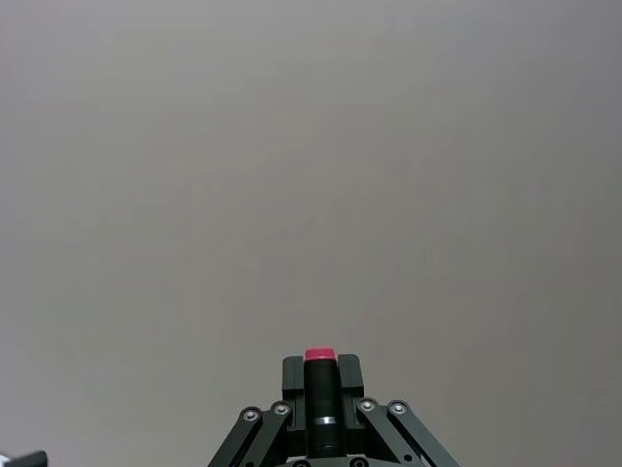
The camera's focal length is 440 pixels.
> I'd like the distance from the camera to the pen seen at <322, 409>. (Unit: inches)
I'd estimate 5.4 in.
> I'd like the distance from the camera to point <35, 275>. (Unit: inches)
I'd estimate 16.5 in.
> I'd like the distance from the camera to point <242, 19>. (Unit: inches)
I'd estimate 12.7 in.
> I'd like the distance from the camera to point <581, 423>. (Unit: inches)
I'd estimate 11.3 in.
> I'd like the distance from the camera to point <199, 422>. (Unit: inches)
I'd estimate 15.1 in.
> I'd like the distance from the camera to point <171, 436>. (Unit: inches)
I'd estimate 15.5 in.
